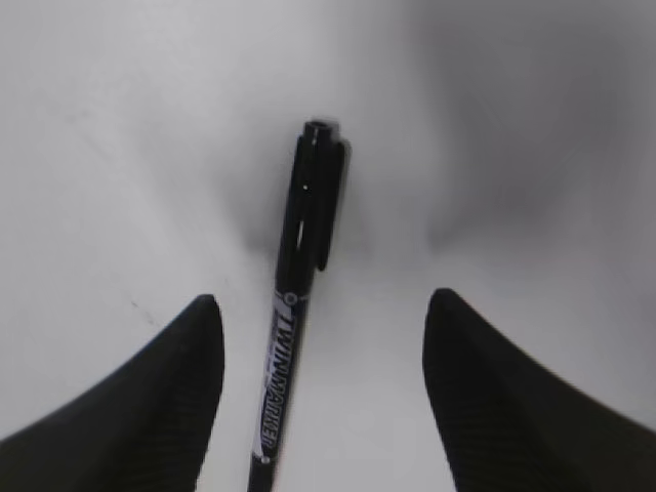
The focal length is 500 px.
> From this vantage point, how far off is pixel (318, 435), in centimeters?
17.2 cm
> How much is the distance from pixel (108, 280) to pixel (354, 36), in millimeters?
97 mm
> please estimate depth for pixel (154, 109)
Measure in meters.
0.129 m
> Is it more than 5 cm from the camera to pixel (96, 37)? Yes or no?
yes
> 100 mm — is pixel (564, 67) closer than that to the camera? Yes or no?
no
